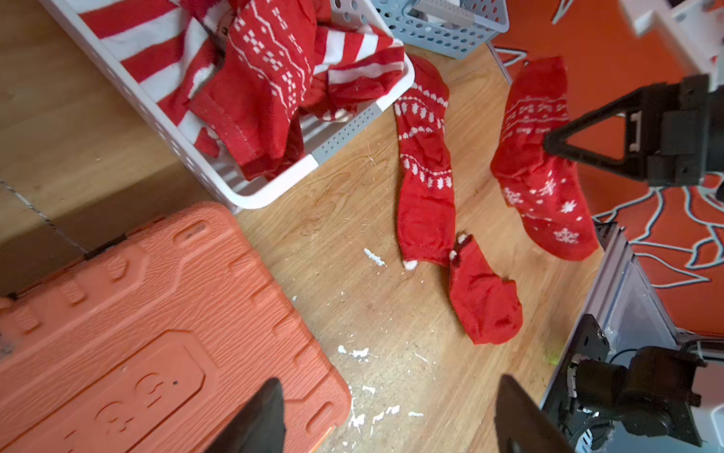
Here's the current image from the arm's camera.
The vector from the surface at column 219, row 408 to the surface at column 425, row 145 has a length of 30.4 cm.
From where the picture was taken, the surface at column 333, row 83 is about 30.7 cm away.
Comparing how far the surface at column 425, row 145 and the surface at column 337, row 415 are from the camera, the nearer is the surface at column 337, row 415.
